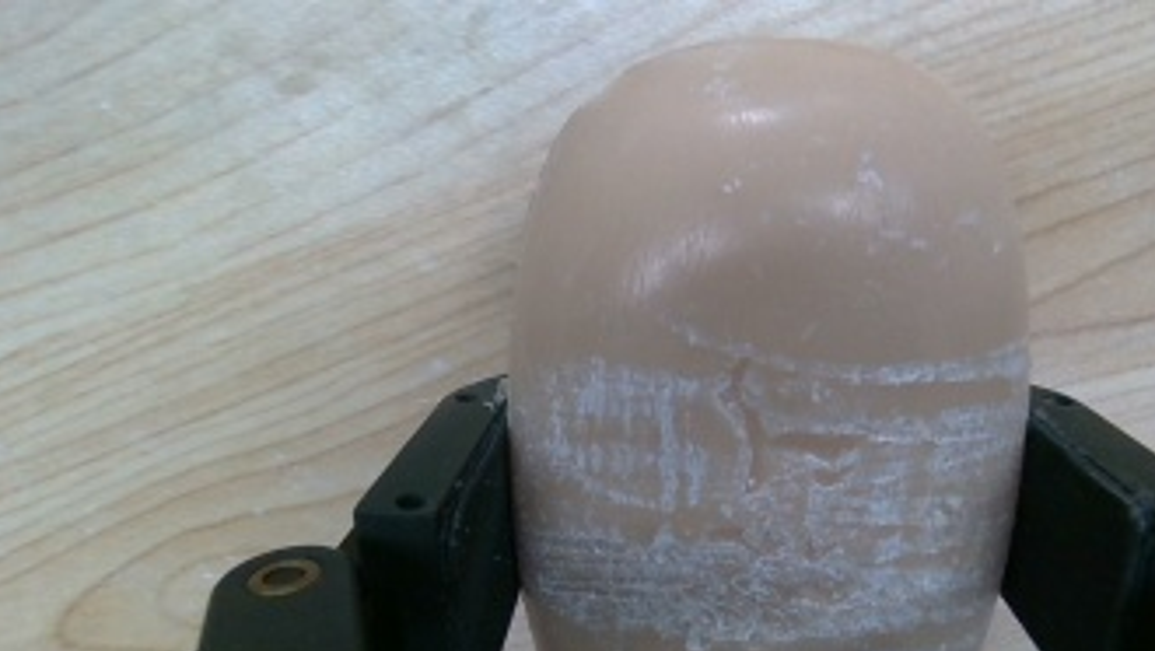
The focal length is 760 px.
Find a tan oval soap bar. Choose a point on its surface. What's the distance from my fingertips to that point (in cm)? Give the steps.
Where the fingertips would meet: pixel (740, 470), depth ≈ 11.4 cm
Tan oval soap bar: pixel (771, 341), depth ≈ 6.3 cm
Ahead = object depth - fingertip depth = 6.3 - 11.4 = -5.1 cm
Right of the fingertips ≈ -0.2 cm
Down from the fingertips ≈ -1.4 cm
Straight-line distance = sqrt(ahead^2 + right^2 + down^2) = sqrt((-5.1)^2 + (-0.2)^2 + (-1.4)^2) = 5.3 cm
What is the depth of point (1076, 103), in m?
0.11
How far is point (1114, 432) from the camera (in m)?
0.08
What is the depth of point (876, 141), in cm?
6.3
